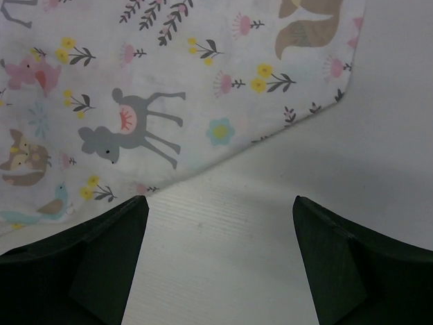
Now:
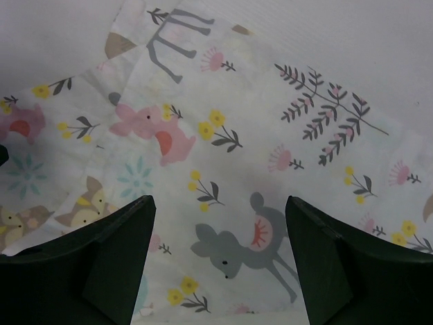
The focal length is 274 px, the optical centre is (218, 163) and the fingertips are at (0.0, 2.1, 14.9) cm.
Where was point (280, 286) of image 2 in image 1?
[159, 157]
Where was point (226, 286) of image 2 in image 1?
[115, 170]
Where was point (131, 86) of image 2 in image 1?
[4, 46]
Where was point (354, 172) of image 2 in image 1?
[196, 41]
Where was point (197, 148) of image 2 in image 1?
[63, 72]
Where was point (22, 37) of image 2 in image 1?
out of view
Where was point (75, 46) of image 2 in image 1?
out of view
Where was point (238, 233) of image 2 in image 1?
[109, 125]
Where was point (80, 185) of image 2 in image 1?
[8, 138]
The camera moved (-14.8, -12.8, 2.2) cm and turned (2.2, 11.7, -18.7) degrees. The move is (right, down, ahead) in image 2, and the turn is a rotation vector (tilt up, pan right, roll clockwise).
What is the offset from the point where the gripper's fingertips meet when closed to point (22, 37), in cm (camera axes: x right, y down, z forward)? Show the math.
Same point in image 1: out of view, so can't triangulate
Depth ≈ 24.2 cm
Right of the camera ≈ -17.6 cm
Down from the camera ≈ -11.3 cm
From the fingertips = (right, down, depth) − fingertips = (-17.6, -11.3, 24.2) − (0.0, 2.1, 14.9) = (-17.6, -13.4, 9.3) cm
If I closed now, would that point be between the fingertips? no
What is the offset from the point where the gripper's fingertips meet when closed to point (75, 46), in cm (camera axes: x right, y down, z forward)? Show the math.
Same point in image 1: out of view, so can't triangulate
Depth ≈ 24.2 cm
Right of the camera ≈ -12.8 cm
Down from the camera ≈ -10.4 cm
From the fingertips = (right, down, depth) − fingertips = (-12.8, -10.4, 24.2) − (0.0, 2.1, 14.9) = (-12.8, -12.5, 9.3) cm
If I closed now, would that point be between the fingertips? no
